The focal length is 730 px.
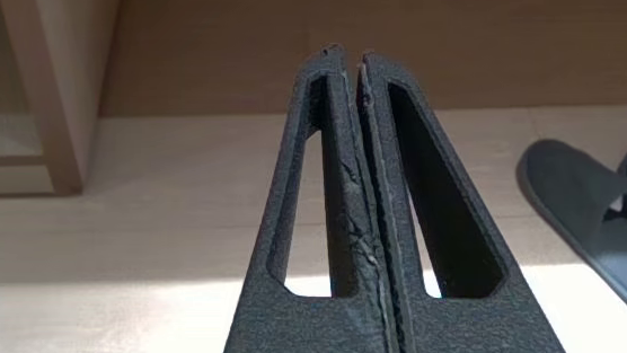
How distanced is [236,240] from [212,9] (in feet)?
1.479

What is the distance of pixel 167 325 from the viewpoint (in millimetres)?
817

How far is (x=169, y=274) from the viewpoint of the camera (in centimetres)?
85.6

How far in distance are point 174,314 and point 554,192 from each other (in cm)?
48.7

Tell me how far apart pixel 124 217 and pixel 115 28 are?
14.49 inches

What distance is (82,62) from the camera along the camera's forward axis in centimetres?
90.3

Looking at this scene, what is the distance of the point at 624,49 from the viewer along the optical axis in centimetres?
114.3

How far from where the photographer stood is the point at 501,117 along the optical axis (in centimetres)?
103.8

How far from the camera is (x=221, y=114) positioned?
1019 millimetres

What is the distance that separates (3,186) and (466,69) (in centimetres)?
67.2

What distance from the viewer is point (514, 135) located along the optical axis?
1.017 meters

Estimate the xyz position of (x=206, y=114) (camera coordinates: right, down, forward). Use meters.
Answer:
(-0.149, -0.089, 1.018)

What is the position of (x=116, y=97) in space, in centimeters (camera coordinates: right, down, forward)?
(-28.2, -11.4, 103.2)

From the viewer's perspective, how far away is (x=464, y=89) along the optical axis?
1072 mm

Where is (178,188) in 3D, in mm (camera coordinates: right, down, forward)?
(-172, 14, 935)

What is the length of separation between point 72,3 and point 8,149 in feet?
0.628

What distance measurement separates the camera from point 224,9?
116.6cm
